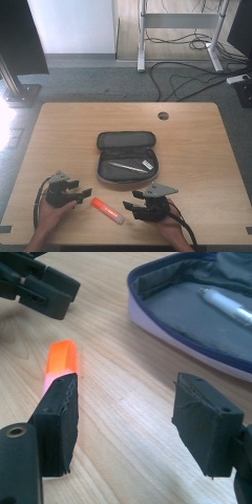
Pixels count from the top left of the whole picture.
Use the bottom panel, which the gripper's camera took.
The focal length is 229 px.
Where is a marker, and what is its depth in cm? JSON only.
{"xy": [60, 362], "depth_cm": 18.9}
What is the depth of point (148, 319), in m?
0.177
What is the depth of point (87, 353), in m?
0.213
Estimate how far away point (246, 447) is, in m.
0.066
